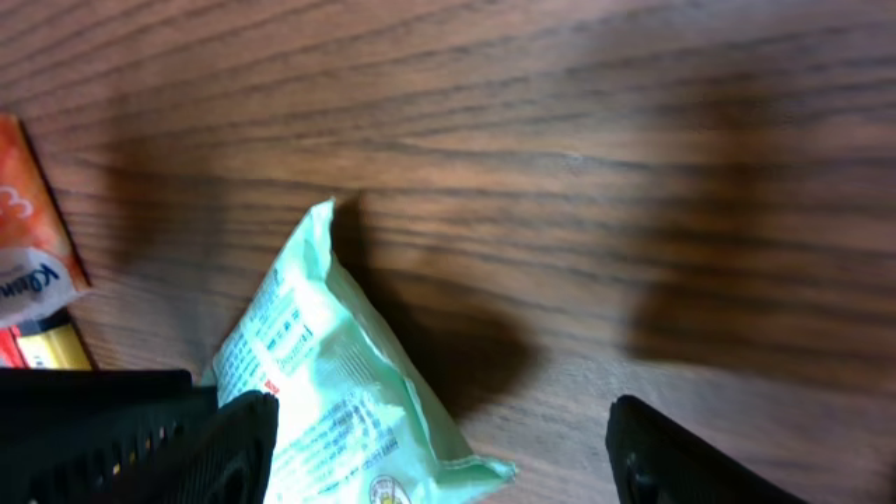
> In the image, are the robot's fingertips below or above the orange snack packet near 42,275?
Below.
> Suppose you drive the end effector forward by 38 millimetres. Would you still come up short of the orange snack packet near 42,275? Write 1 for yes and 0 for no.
1
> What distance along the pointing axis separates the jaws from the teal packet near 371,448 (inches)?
0.5 inches.
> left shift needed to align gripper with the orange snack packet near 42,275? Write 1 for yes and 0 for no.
1
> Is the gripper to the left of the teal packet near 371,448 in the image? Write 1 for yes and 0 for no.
0
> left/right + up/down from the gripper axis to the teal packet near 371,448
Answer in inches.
Left 0.7 inches and down 0.9 inches.
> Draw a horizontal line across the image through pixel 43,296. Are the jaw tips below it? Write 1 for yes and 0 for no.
1.
